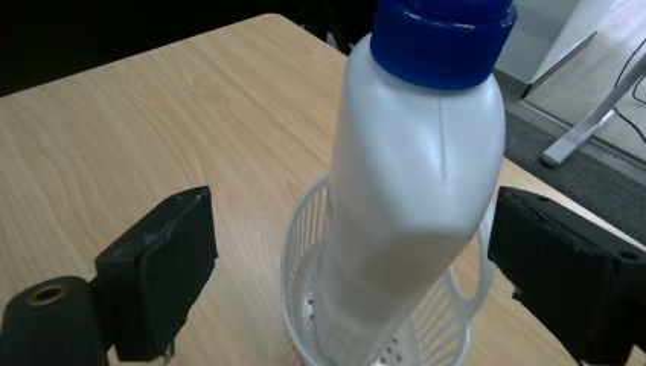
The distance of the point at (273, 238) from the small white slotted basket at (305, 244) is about 8 centimetres.
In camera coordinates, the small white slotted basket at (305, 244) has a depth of 22 centimetres.
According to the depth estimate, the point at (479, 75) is 9 centimetres from the camera.
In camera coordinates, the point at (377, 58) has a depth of 9 centimetres.
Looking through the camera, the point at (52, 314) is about 5 centimetres away.
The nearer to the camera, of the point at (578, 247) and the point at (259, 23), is the point at (578, 247).
